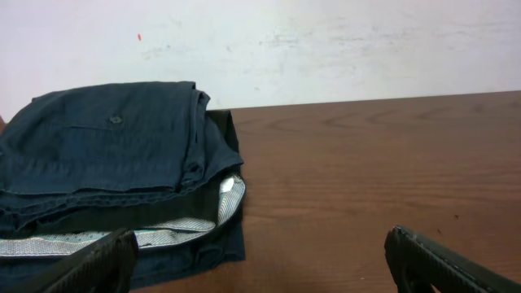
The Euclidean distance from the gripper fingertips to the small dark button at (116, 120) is 29.4 cm.
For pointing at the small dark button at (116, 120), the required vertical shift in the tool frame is down.
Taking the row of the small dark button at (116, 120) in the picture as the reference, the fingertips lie below it.
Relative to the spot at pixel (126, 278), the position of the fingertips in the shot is higher.
